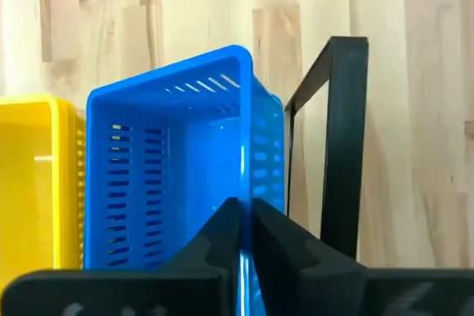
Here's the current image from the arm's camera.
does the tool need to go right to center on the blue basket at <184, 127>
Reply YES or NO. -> NO.
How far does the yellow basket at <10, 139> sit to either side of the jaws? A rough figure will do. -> Left by 217 millimetres.
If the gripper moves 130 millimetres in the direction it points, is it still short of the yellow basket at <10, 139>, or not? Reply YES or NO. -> YES.
